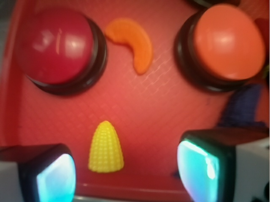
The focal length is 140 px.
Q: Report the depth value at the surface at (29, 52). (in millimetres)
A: Around 111 millimetres.
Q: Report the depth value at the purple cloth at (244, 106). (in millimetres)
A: Around 127 millimetres.
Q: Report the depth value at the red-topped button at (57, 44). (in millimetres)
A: Around 110 millimetres.
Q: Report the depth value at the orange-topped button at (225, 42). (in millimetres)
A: Around 111 millimetres.
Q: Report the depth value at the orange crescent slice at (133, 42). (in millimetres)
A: Around 135 millimetres.
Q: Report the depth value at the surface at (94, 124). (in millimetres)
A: Around 141 millimetres.
